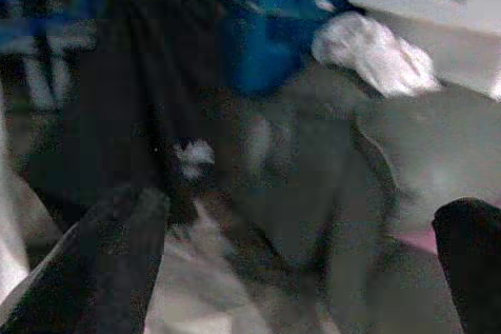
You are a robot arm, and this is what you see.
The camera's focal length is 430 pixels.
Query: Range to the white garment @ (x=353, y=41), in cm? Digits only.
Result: 79.7
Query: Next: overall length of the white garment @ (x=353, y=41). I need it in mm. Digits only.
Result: 259
